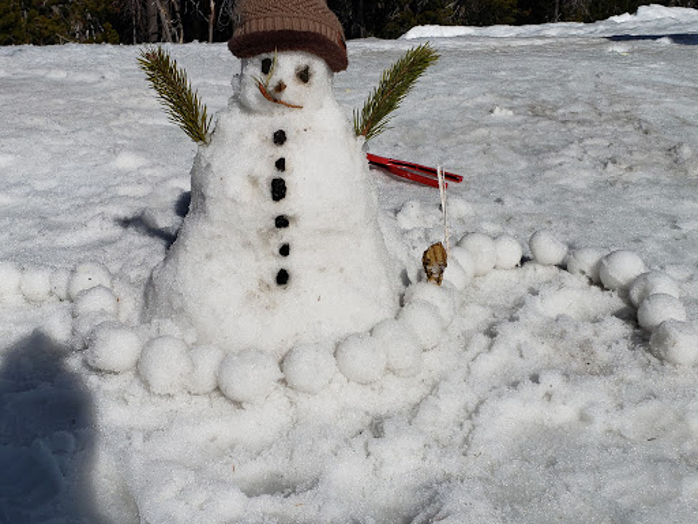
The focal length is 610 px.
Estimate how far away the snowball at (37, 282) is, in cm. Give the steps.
Edge pixels: (34, 267), (34, 301)
Actual size ≈ 13.6 cm
Size in pixels = 301 − 267 = 34 px
Distance from the camera = focal length × actual size ÷ size in pixels = 610 × 13.6 ÷ 34 = 244.0 cm
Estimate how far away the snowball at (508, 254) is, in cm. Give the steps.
Edge pixels: (505, 234), (505, 269)
Actual size ≈ 14.8 cm
Size in pixels = 269 − 234 = 35 px
Distance from the camera = focal length × actual size ÷ size in pixels = 610 × 14.8 ÷ 35 = 257.9 cm
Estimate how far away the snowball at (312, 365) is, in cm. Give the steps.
Edge pixels: (281, 368), (336, 368)
Actual size ≈ 16.3 cm
Size in pixels = 336 − 281 = 55 px
Distance from the camera = focal length × actual size ÷ size in pixels = 610 × 16.3 ÷ 55 = 180.8 cm
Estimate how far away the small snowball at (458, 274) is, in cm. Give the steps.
Edge pixels: (448, 260), (469, 282)
Actual size ≈ 12.2 cm
Size in pixels = √((469 − 448)² + (282 − 260)²) = 30 px
Distance from the camera = focal length × actual size ÷ size in pixels = 610 × 12.2 ÷ 30 = 248.1 cm
